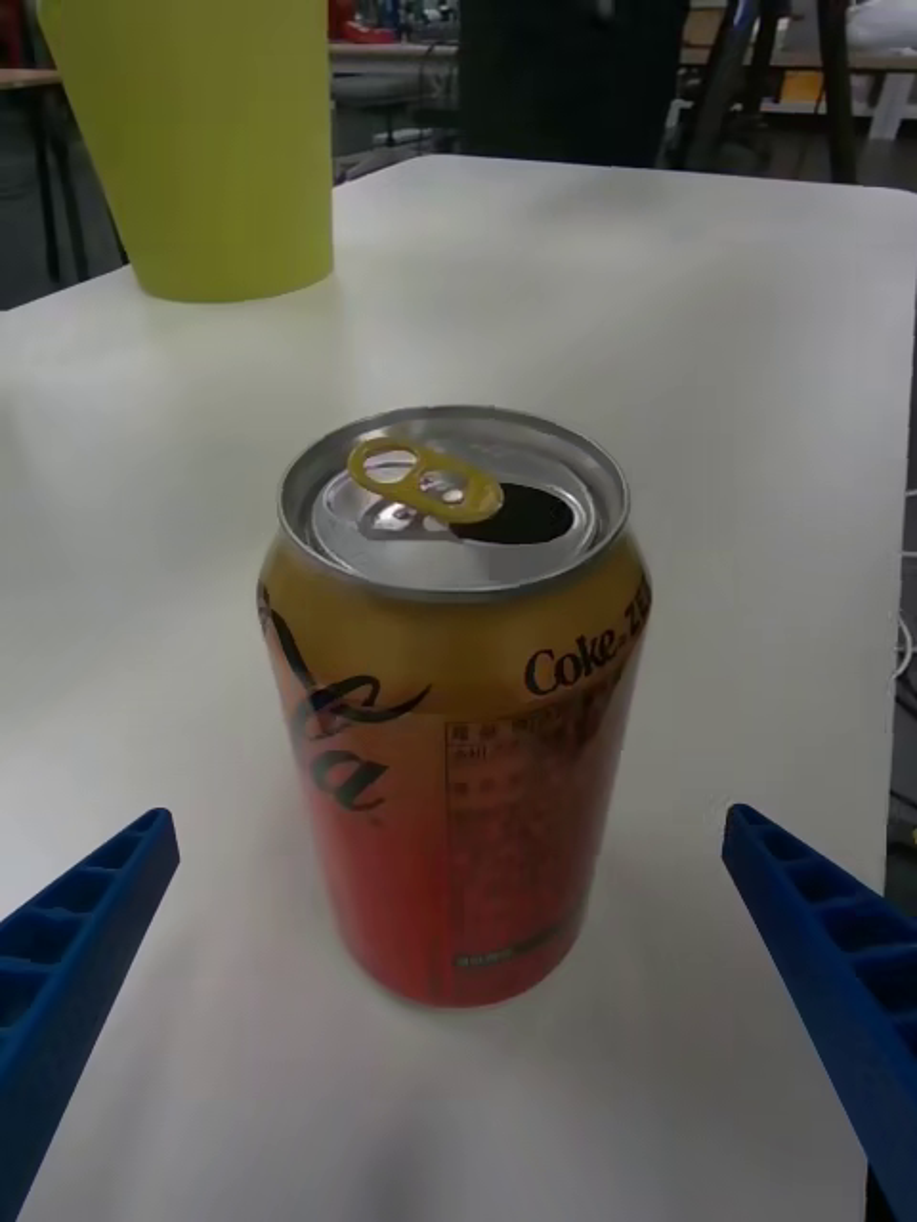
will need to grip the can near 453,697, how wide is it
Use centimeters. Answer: about 6 centimeters
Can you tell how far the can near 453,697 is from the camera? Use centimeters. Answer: about 10 centimeters
